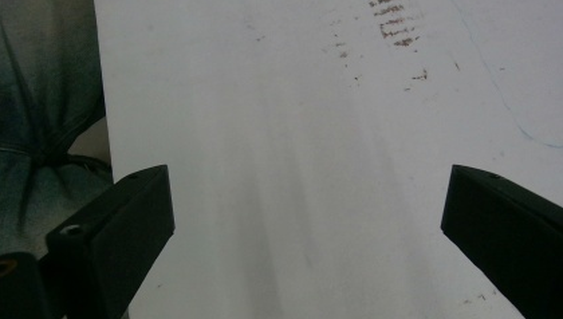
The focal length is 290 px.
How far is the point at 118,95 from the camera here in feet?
0.692

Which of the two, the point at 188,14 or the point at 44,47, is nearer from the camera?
the point at 188,14

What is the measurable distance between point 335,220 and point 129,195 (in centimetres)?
14.8

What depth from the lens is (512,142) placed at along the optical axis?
22.2cm

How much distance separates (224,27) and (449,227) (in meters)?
0.213

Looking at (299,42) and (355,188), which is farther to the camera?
(299,42)

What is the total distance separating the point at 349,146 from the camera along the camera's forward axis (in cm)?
21.2

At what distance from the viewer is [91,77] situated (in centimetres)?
39.1

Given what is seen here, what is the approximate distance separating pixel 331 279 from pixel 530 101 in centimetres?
21.4

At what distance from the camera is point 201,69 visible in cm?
22.1

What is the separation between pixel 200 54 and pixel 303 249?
164 millimetres

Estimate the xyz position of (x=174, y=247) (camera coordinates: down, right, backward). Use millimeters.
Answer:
(56, -68, -185)

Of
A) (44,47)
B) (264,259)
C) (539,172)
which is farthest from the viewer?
(44,47)

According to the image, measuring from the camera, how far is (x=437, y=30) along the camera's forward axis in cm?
24.7

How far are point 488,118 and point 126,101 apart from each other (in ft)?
0.902

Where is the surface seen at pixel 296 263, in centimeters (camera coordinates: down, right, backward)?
(6.7, 1.0, -18.8)

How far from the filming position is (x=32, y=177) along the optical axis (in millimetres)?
313

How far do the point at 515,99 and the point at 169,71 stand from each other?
27.3 cm

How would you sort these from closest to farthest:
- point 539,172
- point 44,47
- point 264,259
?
1. point 264,259
2. point 539,172
3. point 44,47

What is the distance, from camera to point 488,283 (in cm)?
19.2

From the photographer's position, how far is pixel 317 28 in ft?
0.782

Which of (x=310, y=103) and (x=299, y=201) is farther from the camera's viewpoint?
(x=310, y=103)

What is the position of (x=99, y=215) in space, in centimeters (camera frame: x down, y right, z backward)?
(1.3, -4.1, -6.5)
